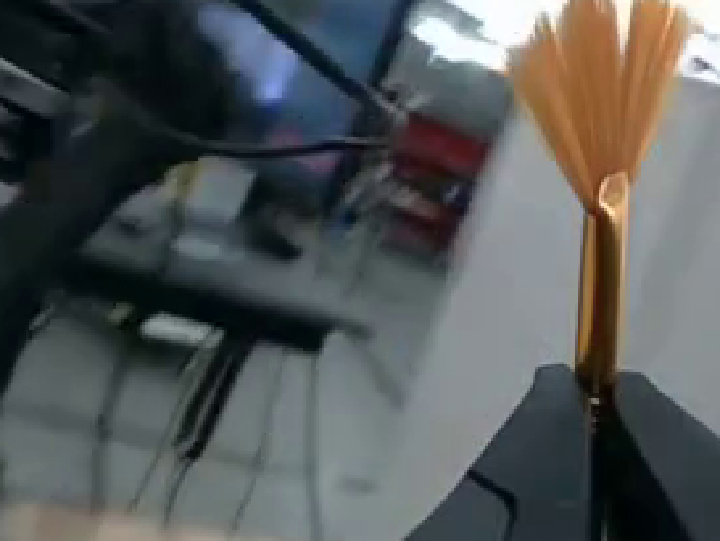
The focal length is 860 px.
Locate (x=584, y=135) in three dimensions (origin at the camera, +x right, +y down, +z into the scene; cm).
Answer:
(2.7, -1.6, 10.0)

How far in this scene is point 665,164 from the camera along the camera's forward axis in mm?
259

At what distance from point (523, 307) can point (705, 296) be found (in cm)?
6.3

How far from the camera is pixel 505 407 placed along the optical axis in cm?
28.8

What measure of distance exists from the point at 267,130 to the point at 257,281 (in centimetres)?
22.4

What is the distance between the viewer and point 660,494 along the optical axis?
0.230 ft

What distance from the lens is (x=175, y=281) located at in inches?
40.03

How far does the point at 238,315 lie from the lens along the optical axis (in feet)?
3.501

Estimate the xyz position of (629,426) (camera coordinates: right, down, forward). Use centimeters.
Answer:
(2.7, 1.6, 8.4)

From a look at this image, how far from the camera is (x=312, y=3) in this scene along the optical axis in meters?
0.953

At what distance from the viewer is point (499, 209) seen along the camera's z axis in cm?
31.1

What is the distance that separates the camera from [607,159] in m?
0.099

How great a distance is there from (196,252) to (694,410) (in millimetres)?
924

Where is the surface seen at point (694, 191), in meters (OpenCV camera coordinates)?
(0.104, -0.025, 0.254)

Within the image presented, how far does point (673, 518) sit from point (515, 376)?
0.223 meters

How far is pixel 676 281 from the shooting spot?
259 millimetres
